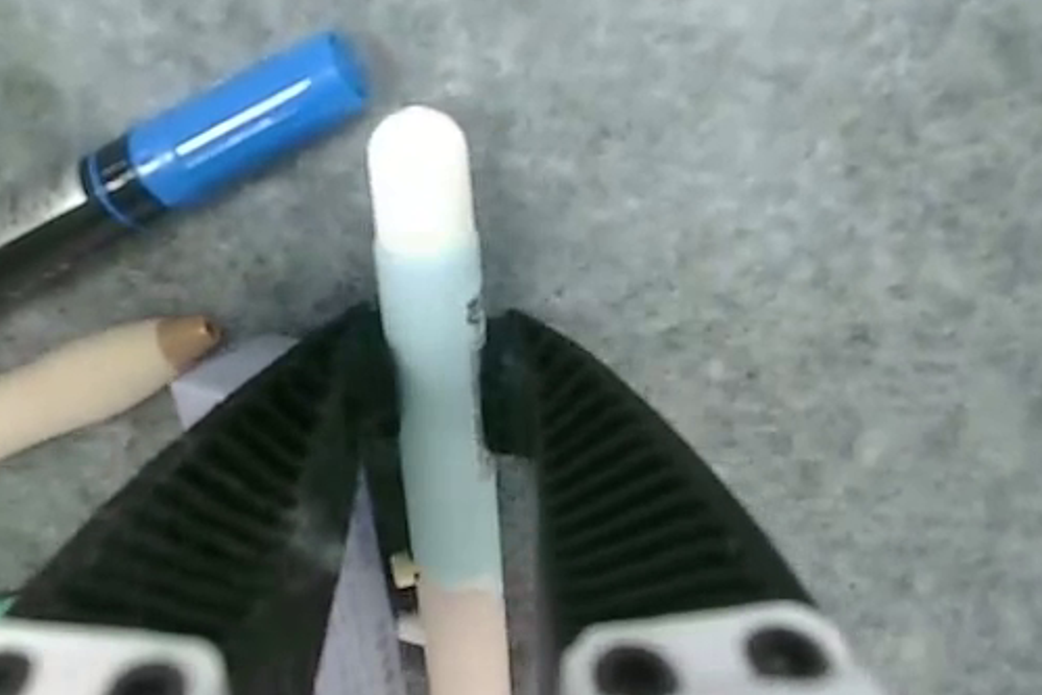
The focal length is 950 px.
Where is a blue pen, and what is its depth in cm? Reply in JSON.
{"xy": [230, 132], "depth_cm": 11.5}
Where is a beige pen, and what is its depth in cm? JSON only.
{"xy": [99, 376], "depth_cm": 12.8}
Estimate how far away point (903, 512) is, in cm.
14.8
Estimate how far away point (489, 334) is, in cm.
12.8
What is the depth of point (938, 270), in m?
0.129
